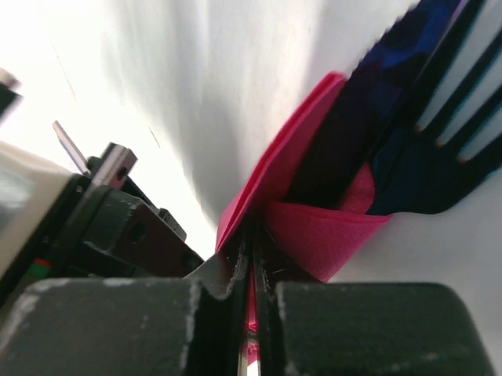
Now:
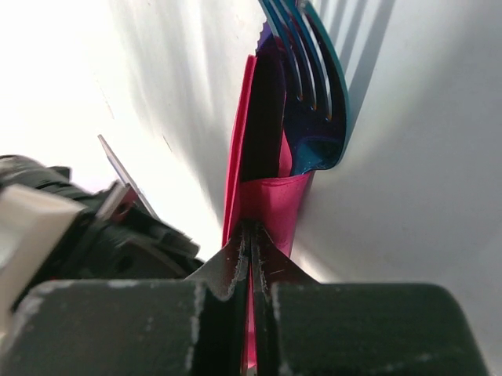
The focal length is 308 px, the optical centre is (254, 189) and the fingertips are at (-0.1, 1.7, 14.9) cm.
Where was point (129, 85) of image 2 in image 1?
[103, 59]
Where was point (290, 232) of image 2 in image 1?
[338, 264]
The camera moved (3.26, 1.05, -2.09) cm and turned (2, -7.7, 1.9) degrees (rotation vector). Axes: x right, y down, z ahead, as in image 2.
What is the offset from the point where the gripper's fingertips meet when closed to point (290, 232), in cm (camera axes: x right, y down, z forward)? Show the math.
In image 1: (338, 264)
Lens distortion: small
Corrected for the turn = (338, 264) rotated by (-2, 7.7, -1.9) degrees = (388, 276)
Shift in x = 388 - 290 = 98 px
Pixels from centre = 388 - 254 = 134 px
Depth = (focal length · move right - pixels from centre · move ahead) / shift = (308 · 3.26 - 134 · (-2.09)) / 98 = (1004.08 - (-280.06)) / 98 = 1284.14 / 98 = 13.1 cm
Right of the camera = (x - centre x) · depth / focal length = (290 - 254) · 13.1 / 308 = 1.5 cm
Down from the camera = (y - centre y) · depth / focal length = (232 - 189) · 13.1 / 308 = 1.8 cm
Offset = (right, down, depth) - fingertips = (1.5, 1.8, 13.1) - (-0.1, 1.7, 14.9) = (1.6, 0.1, -1.8) cm
Between the fingers? maybe
